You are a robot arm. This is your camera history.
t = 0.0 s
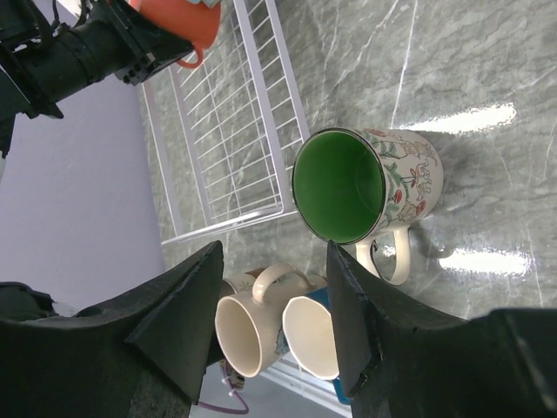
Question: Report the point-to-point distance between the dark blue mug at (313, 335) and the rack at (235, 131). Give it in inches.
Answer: 14.1

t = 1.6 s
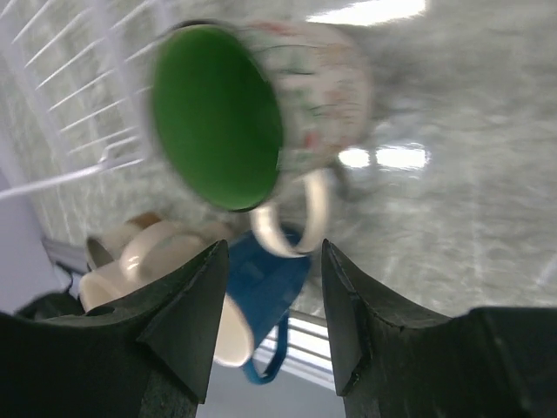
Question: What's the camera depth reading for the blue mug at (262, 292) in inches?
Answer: 10.0

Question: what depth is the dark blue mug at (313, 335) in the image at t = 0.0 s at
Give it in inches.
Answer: 13.9

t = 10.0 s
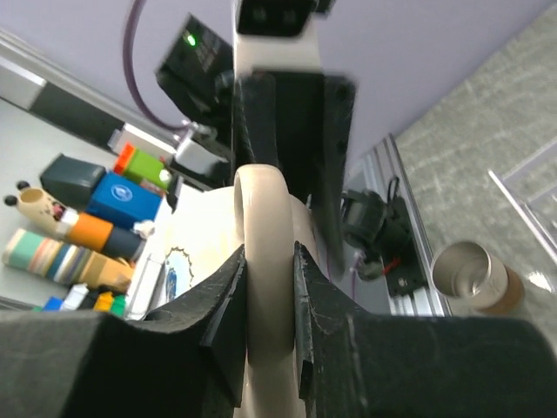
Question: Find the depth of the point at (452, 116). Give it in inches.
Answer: 25.9

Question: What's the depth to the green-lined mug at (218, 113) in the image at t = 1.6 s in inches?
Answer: 9.8

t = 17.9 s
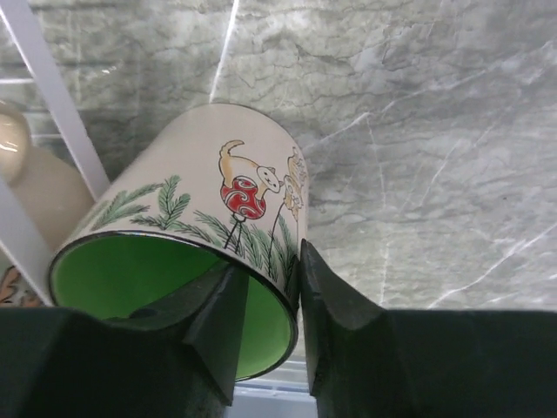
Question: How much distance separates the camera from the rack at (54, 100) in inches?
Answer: 5.8

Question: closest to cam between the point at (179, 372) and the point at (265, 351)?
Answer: point at (179, 372)

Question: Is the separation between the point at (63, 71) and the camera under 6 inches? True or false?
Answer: False

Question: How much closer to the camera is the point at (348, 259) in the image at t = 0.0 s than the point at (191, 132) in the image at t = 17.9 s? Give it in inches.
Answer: 1.8

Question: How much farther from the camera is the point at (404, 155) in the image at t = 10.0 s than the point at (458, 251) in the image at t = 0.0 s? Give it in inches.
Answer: 15.6

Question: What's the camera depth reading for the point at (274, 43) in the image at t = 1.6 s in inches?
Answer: 6.3

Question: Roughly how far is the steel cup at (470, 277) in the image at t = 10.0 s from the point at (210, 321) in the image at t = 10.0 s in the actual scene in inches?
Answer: 18.5

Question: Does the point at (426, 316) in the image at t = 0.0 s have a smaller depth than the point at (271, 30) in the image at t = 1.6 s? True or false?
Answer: True

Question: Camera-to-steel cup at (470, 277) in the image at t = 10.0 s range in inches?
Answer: 17.9

